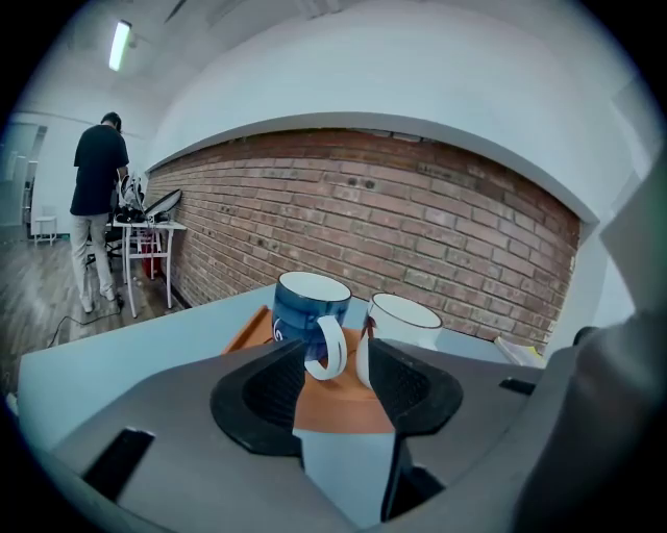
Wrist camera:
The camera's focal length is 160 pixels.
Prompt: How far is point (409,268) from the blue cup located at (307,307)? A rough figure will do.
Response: about 499 mm

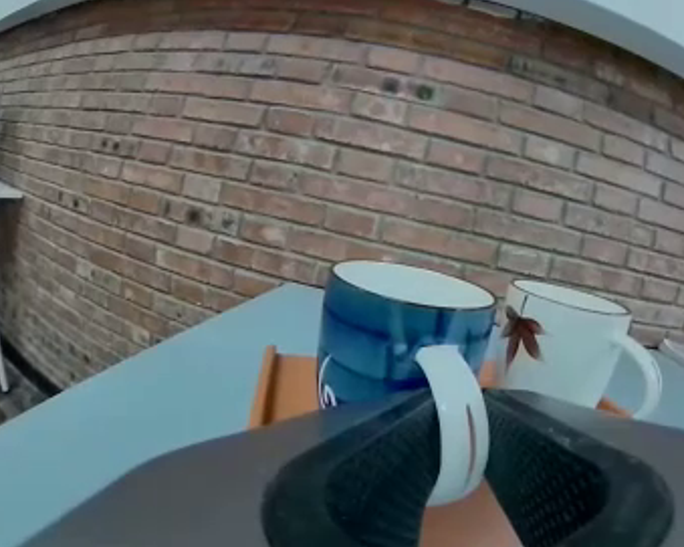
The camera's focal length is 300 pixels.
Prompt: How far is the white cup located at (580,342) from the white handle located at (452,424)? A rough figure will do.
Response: about 89 mm

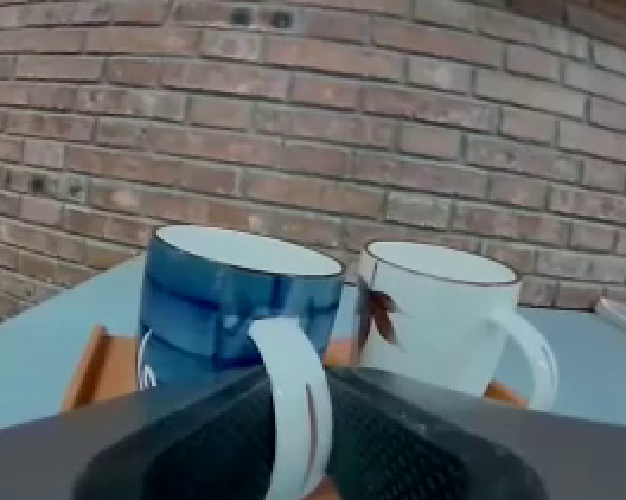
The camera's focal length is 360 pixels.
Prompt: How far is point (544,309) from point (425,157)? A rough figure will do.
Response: about 361 mm

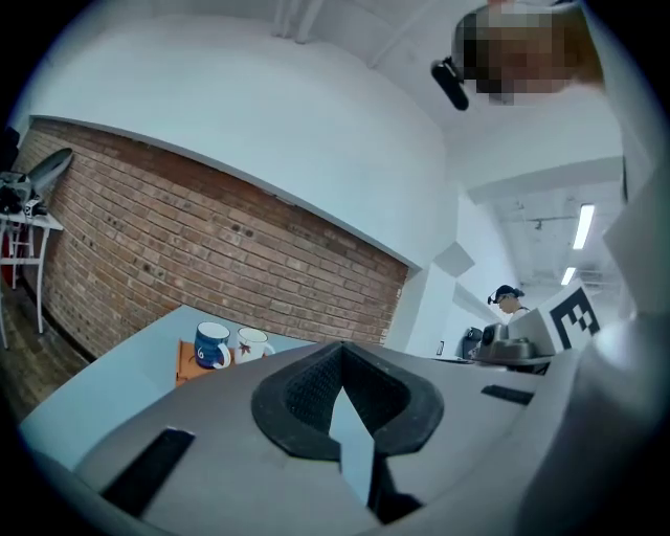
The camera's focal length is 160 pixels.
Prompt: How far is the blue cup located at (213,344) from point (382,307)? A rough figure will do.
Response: about 975 mm

